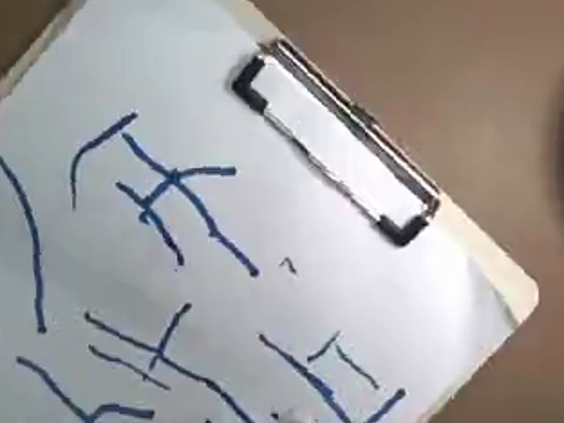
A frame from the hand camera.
How much distance separates the camera from point x=394, y=140 (centimetres)? No need to be exact. Digits only.
29
How much distance separates the camera from point x=273, y=259 (centimetres)? No need to be exact. Digits only.
29
How much distance separates the camera from point x=376, y=17 (centimetres)? No need to be exact. Digits only.
29
How much distance separates the camera from point x=284, y=105 (centimetres)? No need to be exact. Digits only.
28
How much distance separates the camera from point x=40, y=380 (centimetres)? No need to be exact. Digits only.
29
How much distance separates the camera from point x=78, y=167 (centimetres)? No need to be exact. Digits only.
28
Could you work out the distance between point x=284, y=275 and point x=376, y=17 (centimetres)? No need to be exact. Digits only.
11
In three-dimensional space, how far apart are point x=40, y=380 and point x=78, y=167 (centimetres)? No need to be exact. Digits only.
9
